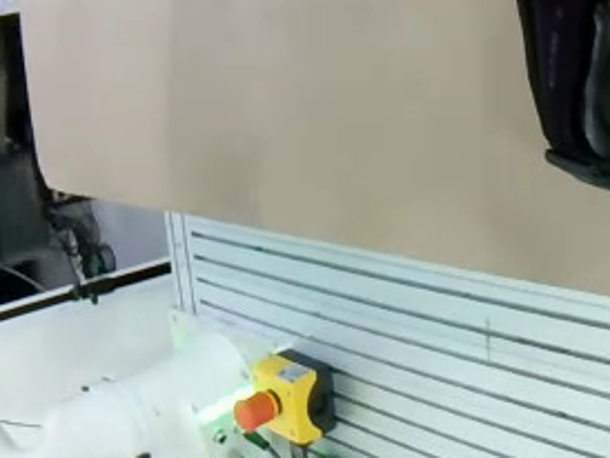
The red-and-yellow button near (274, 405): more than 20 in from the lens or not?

yes

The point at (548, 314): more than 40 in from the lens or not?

no

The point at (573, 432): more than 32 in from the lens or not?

no

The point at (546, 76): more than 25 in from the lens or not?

no

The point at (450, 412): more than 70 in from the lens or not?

no

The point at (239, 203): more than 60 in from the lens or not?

no

